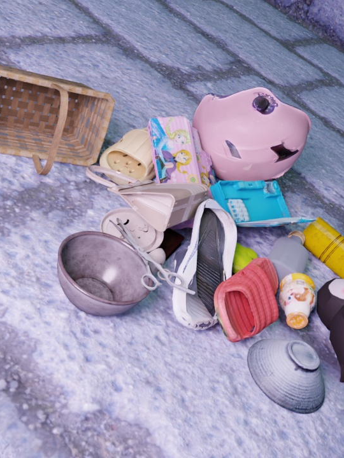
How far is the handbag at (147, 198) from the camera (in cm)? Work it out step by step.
Endpoints: (86, 173), (209, 196)
Real span ≈ 21.6 cm
Span in the image = √((209 − 86)² + (196 − 173)²) = 125 px
Focal length ≈ 580 px
Depth = focal length × real span ÷ span in the image = 580 × 21.6 ÷ 125 = 100.2 cm
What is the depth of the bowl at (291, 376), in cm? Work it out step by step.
Endpoints: (250, 374), (322, 374)
Real span ≈ 11.0 cm
Span in the image = 322 − 250 = 72 px
Depth = focal length × real span ÷ span in the image = 580 × 11.0 ÷ 72 = 88.6 cm
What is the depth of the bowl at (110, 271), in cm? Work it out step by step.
Endpoints: (57, 272), (147, 272)
Real span ≈ 13.3 cm
Span in the image = 147 − 57 = 90 px
Depth = focal length × real span ÷ span in the image = 580 × 13.3 ÷ 90 = 85.7 cm
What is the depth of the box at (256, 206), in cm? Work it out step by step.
Endpoints: (210, 186), (315, 219)
Real span ≈ 22.2 cm
Span in the image = √((315 − 210)² + (219 − 186)²) = 110 px
Depth = focal length × real span ÷ span in the image = 580 × 22.2 ÷ 110 = 117.1 cm
